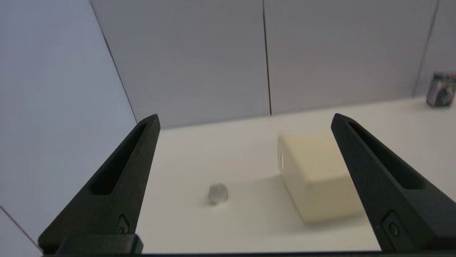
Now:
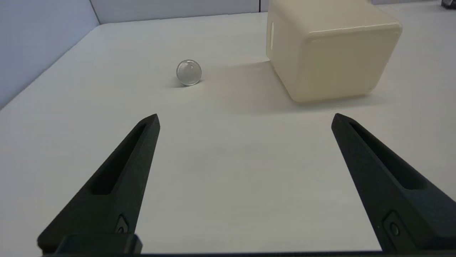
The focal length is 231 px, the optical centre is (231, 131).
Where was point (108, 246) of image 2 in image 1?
on the gripper
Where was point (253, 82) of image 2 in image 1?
[269, 198]
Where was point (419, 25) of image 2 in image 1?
[408, 128]
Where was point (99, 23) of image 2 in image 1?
hidden
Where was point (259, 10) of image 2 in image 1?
[270, 113]
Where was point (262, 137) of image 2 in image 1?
out of view
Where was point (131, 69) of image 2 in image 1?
[170, 183]
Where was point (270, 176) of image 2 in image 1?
out of view
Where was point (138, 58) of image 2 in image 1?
[174, 171]
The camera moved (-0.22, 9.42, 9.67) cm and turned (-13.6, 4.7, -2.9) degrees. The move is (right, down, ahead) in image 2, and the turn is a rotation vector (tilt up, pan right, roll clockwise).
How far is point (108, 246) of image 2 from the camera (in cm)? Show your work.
Match in image 1: it moves with the camera, so can't triangulate
Depth ~ 5.7 cm
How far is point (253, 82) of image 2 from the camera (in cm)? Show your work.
Match in image 1: (269, 198)
Lens distortion: small
Corrected for the turn = (269, 198) rotated by (13.6, -4.7, 2.9) degrees = (247, 142)
Parallax in y = 142 - 82 = 60 px
Pixels from centre = 142 - 131 = 11 px
Depth = (focal length * move down - pixels from centre * move ahead) / parallax = (231 * 9.42 - 11 * 9.67) / 60 = (2176.02 - 106.37) / 60 = 2069.65 / 60 = 34.5 cm
